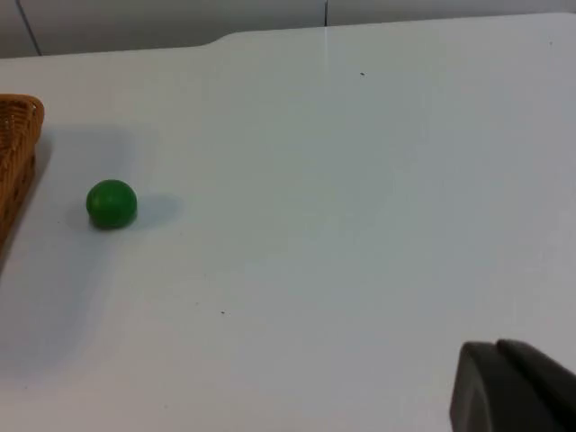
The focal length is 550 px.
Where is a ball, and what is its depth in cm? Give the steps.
Position in the image: (111, 202)
Edge pixels: (111, 179), (111, 229)
Apparent span = 229 - 179 = 50 px
Physical span ≈ 4.7 cm
Distance from the camera = focal length * physical span / apparent span = 550 * 4.7 / 50 = 51.7 cm
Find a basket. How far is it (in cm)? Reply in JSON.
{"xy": [19, 144], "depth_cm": 49.1}
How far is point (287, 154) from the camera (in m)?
0.581
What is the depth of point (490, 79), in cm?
66.1
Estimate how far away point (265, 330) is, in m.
0.440
